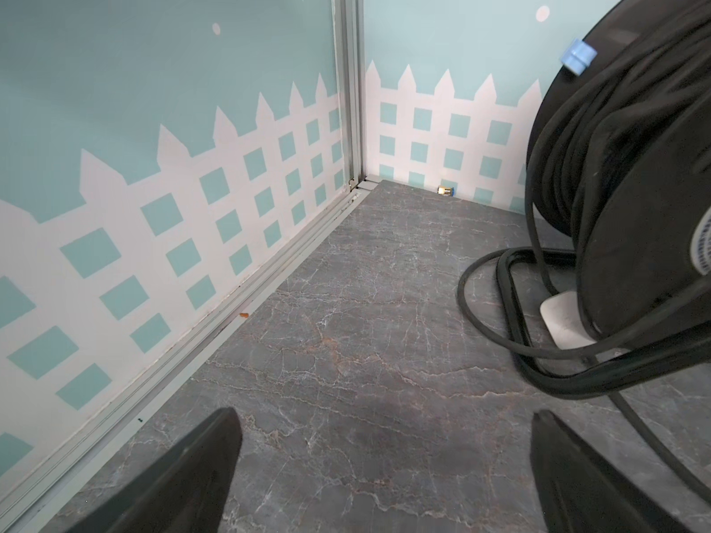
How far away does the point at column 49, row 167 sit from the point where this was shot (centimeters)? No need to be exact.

approx. 21 centimeters

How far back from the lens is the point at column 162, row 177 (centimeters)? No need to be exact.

approx. 27 centimeters

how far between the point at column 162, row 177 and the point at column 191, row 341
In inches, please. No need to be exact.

approx. 6 inches

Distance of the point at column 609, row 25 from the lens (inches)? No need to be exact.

approx. 7 inches

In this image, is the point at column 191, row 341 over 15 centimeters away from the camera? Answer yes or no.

yes

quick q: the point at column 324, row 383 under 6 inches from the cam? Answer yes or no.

no

